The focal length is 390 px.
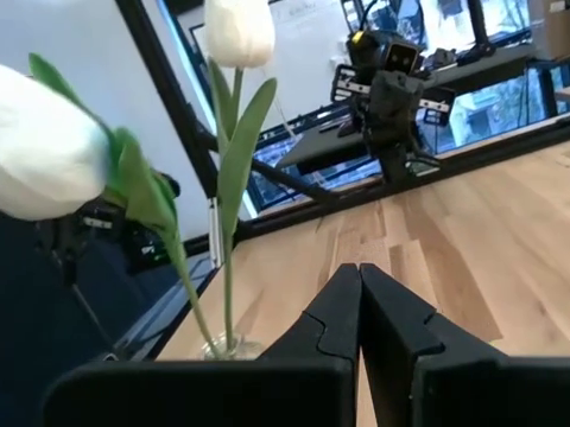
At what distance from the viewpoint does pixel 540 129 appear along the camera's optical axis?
70.3 cm

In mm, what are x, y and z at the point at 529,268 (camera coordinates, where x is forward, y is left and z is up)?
(375, -253, -57)

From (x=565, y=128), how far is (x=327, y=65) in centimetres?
272.0

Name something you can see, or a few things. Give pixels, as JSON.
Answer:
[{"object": "leaning white tulip", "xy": [21, 142]}]

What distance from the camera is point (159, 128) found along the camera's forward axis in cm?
313.8

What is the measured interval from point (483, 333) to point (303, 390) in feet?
1.14

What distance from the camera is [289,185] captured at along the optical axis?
0.79 meters

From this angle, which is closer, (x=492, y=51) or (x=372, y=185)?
(x=372, y=185)

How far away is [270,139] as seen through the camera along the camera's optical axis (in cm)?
328.0

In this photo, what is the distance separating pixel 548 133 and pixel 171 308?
0.74 meters

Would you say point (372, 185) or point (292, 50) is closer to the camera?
point (372, 185)

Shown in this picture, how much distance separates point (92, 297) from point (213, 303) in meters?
2.35

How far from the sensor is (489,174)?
2.124 feet

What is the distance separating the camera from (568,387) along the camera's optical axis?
3.2cm

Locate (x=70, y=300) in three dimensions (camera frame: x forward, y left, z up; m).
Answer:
(2.481, 1.299, -0.533)

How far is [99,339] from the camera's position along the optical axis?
2.57 meters

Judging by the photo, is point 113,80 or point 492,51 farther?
point 113,80

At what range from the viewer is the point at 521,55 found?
3.141 ft
